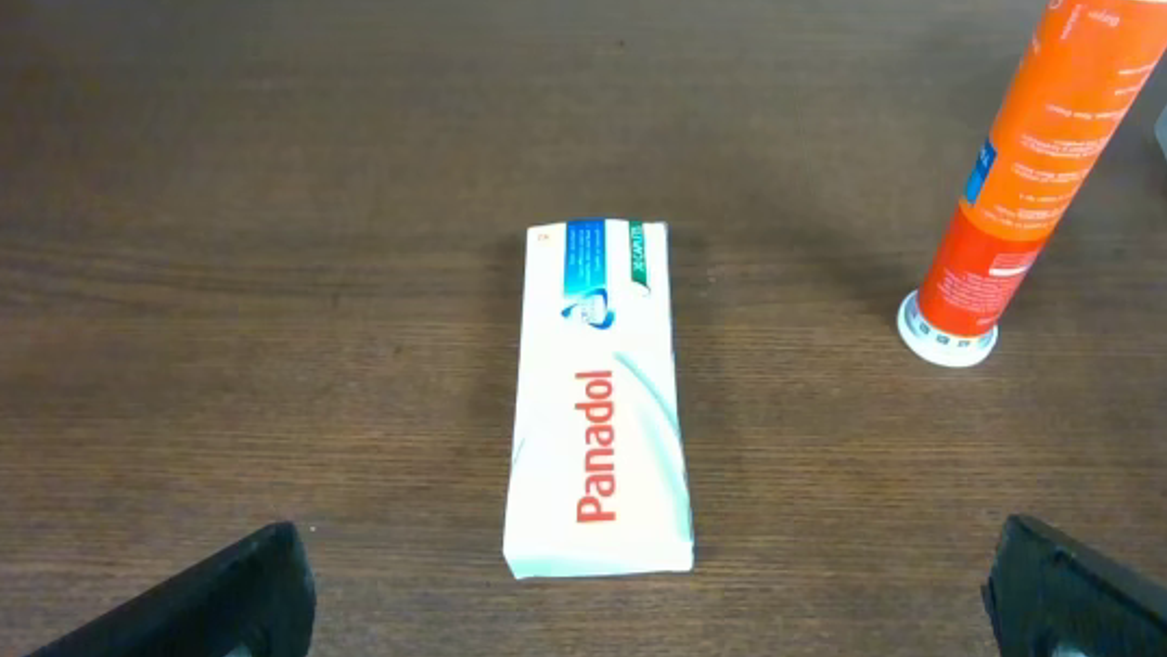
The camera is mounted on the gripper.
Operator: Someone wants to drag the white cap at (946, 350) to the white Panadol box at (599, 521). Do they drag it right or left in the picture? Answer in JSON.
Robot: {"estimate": "left"}
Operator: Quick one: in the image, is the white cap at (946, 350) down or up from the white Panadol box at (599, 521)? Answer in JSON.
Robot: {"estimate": "up"}
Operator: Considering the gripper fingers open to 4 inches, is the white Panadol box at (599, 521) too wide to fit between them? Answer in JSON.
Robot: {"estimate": false}
